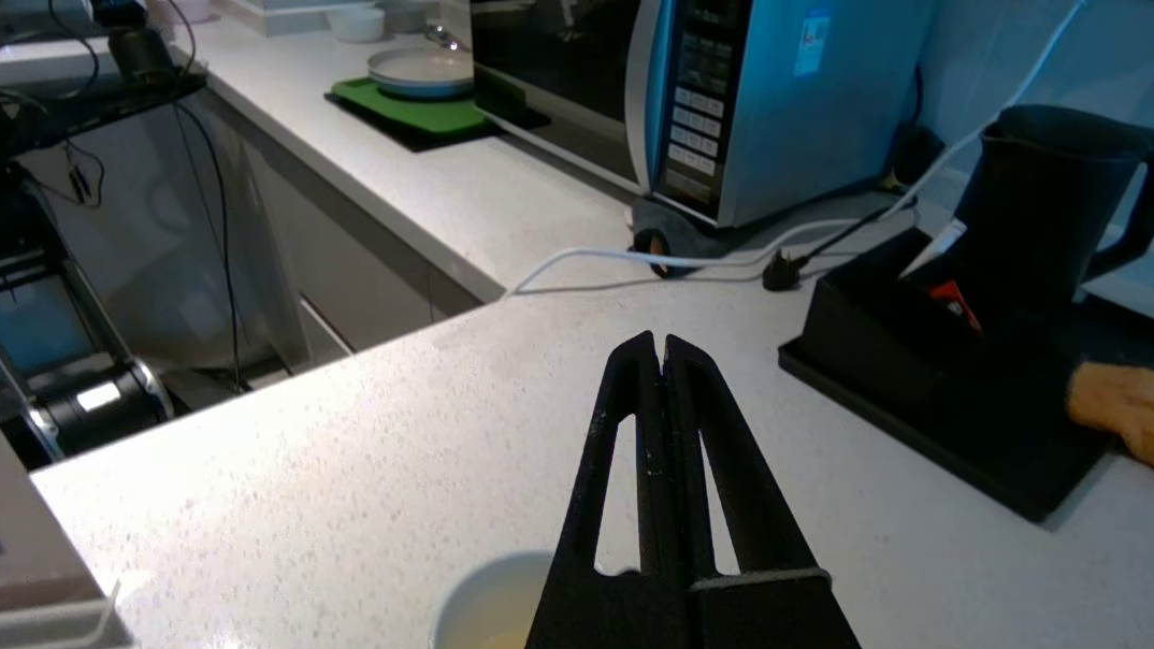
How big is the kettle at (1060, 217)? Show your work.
Actual size ~ 16.9 cm
Opposite edges: (1030, 307), (1096, 115)
Size in the image = sqrt((1096 - 1030)**2 + (307 - 115)**2) = 203 px
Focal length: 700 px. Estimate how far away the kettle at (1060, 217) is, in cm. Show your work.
Depth = focal length * actual size / size in the image = 700 * 16.9 / 203 = 58.3 cm
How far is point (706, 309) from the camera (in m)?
0.683
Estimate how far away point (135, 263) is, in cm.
153.1
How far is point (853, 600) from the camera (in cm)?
43.4
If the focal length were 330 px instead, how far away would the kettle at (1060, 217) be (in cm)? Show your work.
Depth = focal length * actual size / size in the image = 330 * 16.9 / 203 = 27.5 cm
